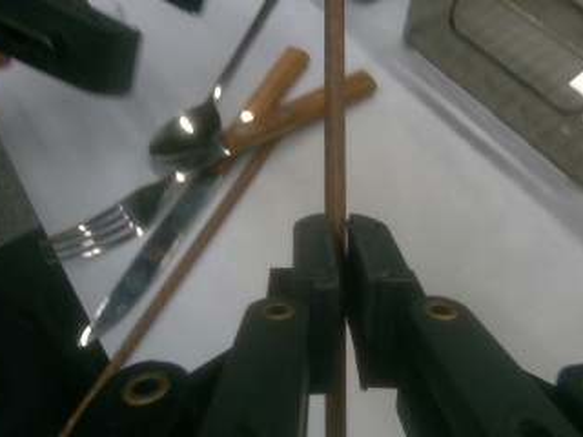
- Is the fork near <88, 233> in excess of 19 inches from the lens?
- no
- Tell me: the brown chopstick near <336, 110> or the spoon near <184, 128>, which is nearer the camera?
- the brown chopstick
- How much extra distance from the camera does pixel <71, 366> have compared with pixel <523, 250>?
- approx. 2.1 inches
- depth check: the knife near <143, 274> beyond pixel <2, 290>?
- no
